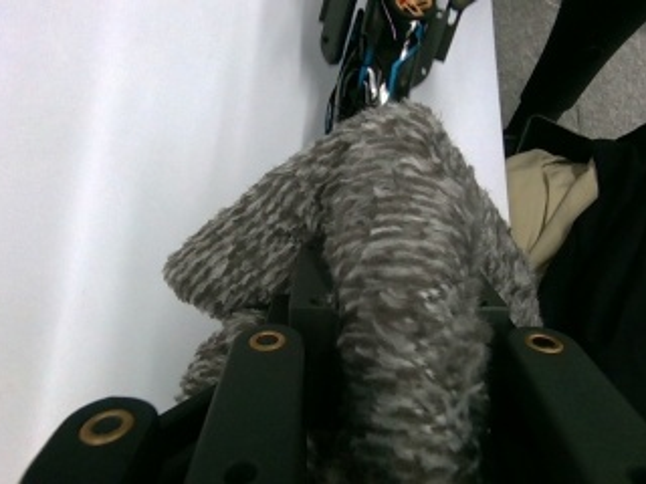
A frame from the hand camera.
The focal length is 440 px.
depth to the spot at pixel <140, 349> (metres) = 0.213
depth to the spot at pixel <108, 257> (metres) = 0.222
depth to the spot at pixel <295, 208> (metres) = 0.089
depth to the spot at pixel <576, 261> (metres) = 0.318
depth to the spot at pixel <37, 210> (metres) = 0.224
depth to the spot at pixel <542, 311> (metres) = 0.312
